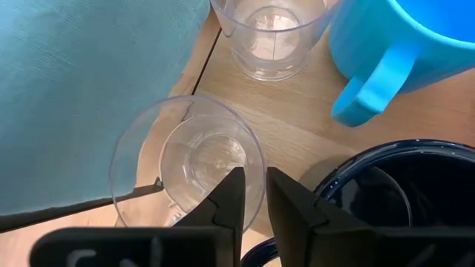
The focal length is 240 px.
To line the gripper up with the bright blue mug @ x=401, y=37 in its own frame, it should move 2.4 in right and 2.3 in up.
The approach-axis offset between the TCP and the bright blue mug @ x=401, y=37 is 0.6 in.
